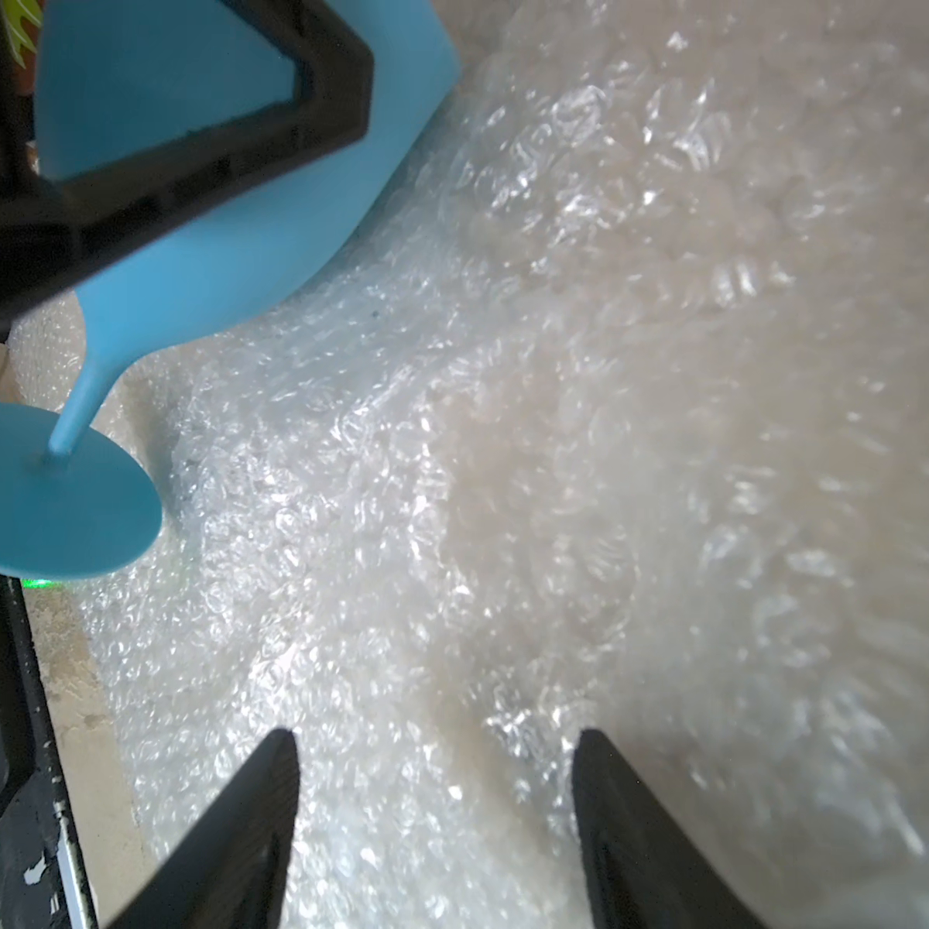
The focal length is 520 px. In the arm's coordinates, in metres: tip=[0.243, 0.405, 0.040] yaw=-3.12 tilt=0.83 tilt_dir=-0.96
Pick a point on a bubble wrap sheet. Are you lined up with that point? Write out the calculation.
Bubble wrap sheet: pixel (694, 447)
Where the gripper would land if it went straight down: (500, 723)
Gap right in the image ≈ 0.044 m
Gap up in the image ≈ 0.055 m
Image right, in the arm's axes = (cos(yaw), sin(yaw)) = (cos(-3.12), sin(-3.12)) = (-1.000, -0.022)
Image up, in the arm's axes = (-sin(yaw), cos(yaw)) = (0.022, -1.000)
Move = gap right * image right + gap up * image up = 0.044 * (-1.000, -0.022) + 0.055 * (0.022, -1.000) = (-0.043, -0.056) m
New position = tip + move = (0.243, 0.405) + (-0.043, -0.056) = (0.200, 0.349) m
Distance to move = sqrt((-0.043)^2 + (-0.056)^2) = 0.071 m
Lined up (within 0.02 m)? 0.071 >= 0.02, so no
